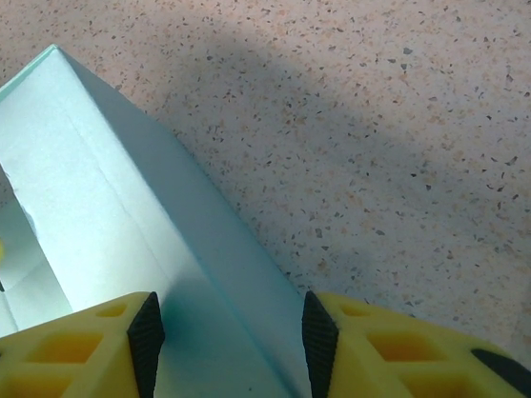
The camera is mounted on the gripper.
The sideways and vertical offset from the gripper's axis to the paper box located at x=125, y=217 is 0.03 m left and 0.01 m up.
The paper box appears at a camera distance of 0.11 m.
